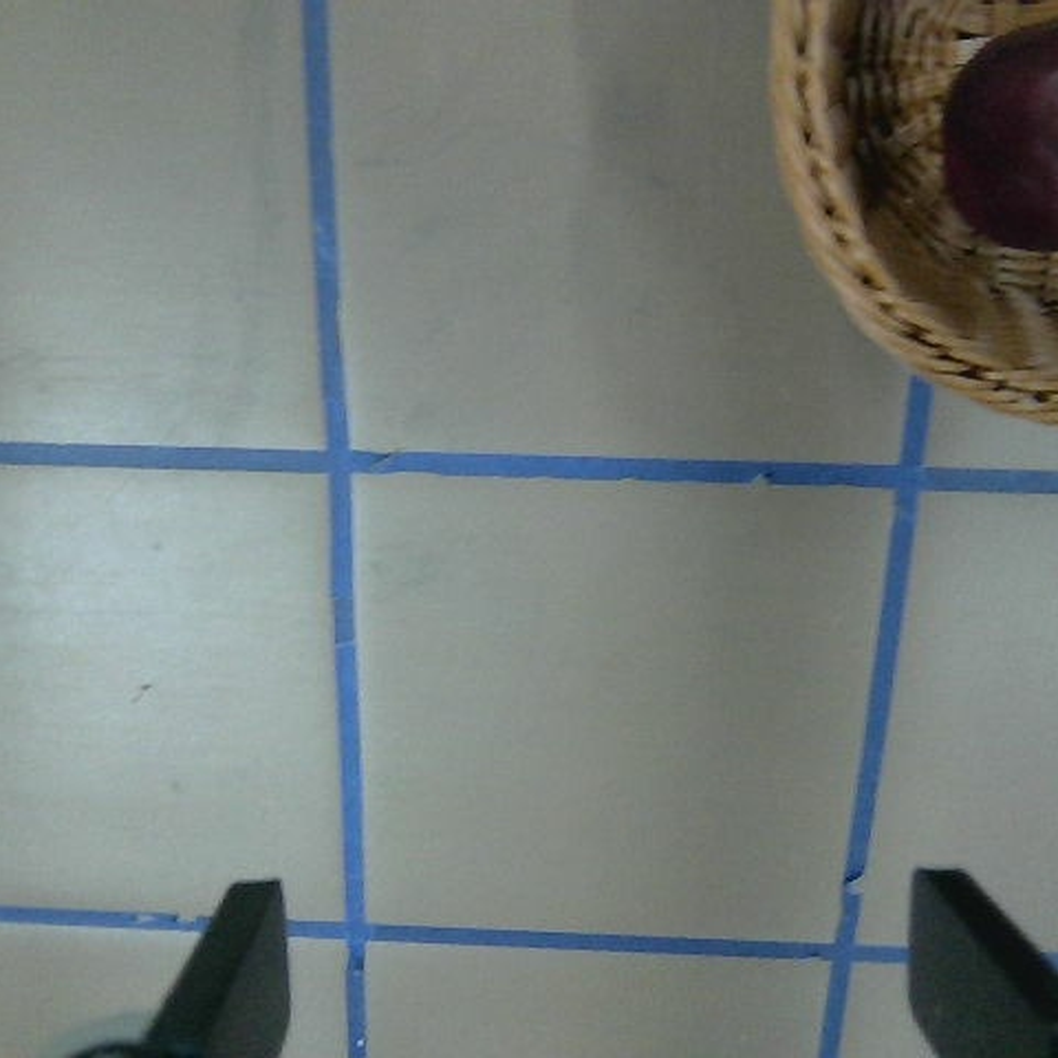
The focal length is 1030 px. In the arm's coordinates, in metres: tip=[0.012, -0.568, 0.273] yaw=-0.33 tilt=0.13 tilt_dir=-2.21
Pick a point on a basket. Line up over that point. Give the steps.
Basket: pixel (911, 311)
Where the gripper would land: (571, 507)
Gap right in the picture ≈ 0.108 m
Gap up in the picture ≈ 0.082 m
Picture right, in the arm's axes = (cos(yaw), sin(yaw)) = (cos(-0.33), sin(-0.33)) = (0.946, -0.324)
Picture up, in the arm's axes = (-sin(yaw), cos(yaw)) = (0.324, 0.946)
Move = gap right × picture right + gap up × picture up = 0.108 × (0.946, -0.324) + 0.082 × (0.324, 0.946) = (0.129, 0.043) m
Goal = tip + move = (0.012, -0.568) + (0.129, 0.043) = (0.141, -0.525) m
Distance to move = √(0.129² + 0.043²) = 0.136 m
Lined up before the move (within 0.02 m)? 0.136 ≥ 0.02, so no
